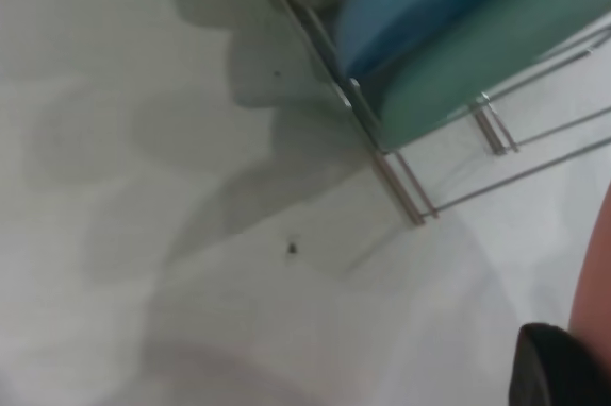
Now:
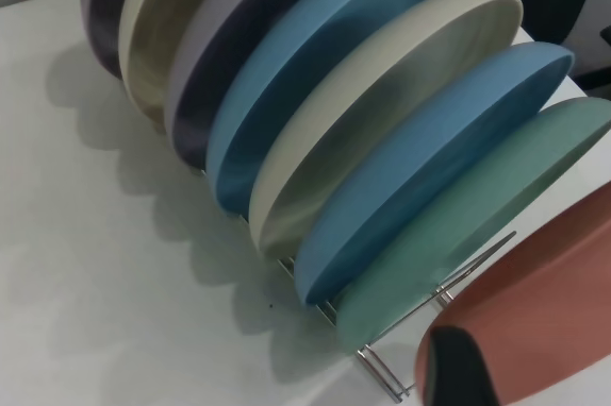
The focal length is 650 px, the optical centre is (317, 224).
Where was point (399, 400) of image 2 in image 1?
[421, 222]
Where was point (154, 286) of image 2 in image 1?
[117, 7]
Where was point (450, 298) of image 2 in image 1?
[492, 110]
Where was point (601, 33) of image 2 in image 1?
out of view
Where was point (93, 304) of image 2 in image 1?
[21, 12]
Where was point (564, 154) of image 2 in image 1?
out of view
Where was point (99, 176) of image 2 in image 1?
out of view
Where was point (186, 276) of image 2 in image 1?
[165, 5]
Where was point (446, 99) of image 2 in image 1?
out of view
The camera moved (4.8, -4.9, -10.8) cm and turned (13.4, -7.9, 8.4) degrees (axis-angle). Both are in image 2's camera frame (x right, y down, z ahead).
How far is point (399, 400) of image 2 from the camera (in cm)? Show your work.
Same point in image 1: (421, 222)
Lens distortion: small
Without the rotation = (421, 222) rotated by (-13.4, 7.9, -8.4) degrees = (530, 356)
Parallax in x = 530 - 399 = 131 px
Pixels from centre = 530 - 317 = 213 px
Depth = (focal length × move right - pixels from centre × move ahead) / parallax = (650 × 4.8 - 213 × (-10.8)) / 131 = (3120 - (-2300.4)) / 131 = 5420.4 / 131 = 41.4 cm
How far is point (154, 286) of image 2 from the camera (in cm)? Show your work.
Same point in image 1: (117, 7)
Lens distortion: small
Without the rotation = (117, 7) rotated by (-13.4, 7.9, -8.4) degrees = (202, 193)
Parallax in y = 193 - 286 = -93 px
Pixels from centre = 193 - 224 = -31 px
Depth = (focal length × move down - pixels from centre × move ahead) / parallax = (650 × (-4.9) - (-31) × (-10.8)) / (-93) = (-3185 - 334.8) / (-93) = -3519.8 / (-93) = 37.8 cm
